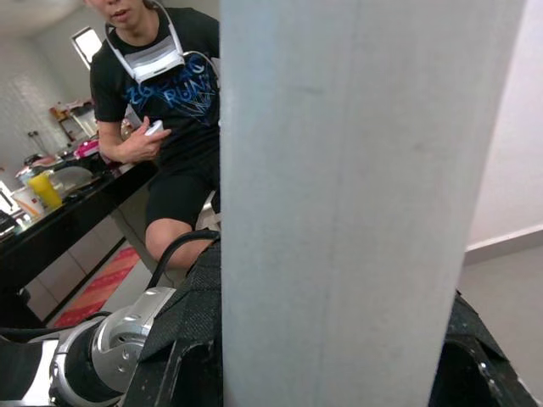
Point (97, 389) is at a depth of 10 in.
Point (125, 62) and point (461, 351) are 47 in apart.
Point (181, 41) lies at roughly 42 in from the camera.
